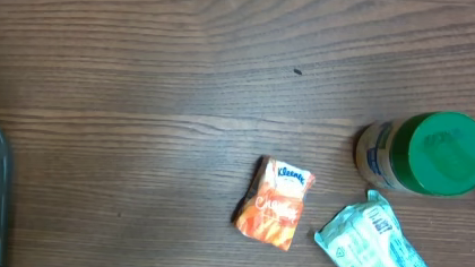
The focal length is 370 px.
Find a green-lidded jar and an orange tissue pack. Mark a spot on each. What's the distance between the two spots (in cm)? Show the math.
Green-lidded jar: pixel (423, 152), depth ≈ 27.6 cm
Orange tissue pack: pixel (273, 204), depth ≈ 32.5 cm
Offset in the image plane ≈ 11.3 cm
Depth offset = 32.5 − 27.6 = 4.9 cm
Distance = √(offset in the image plane² + depth offset²) = √(11.3² + 4.9²) = 12.3 cm
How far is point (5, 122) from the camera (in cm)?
34.7
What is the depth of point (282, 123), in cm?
35.7
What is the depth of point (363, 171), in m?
0.348
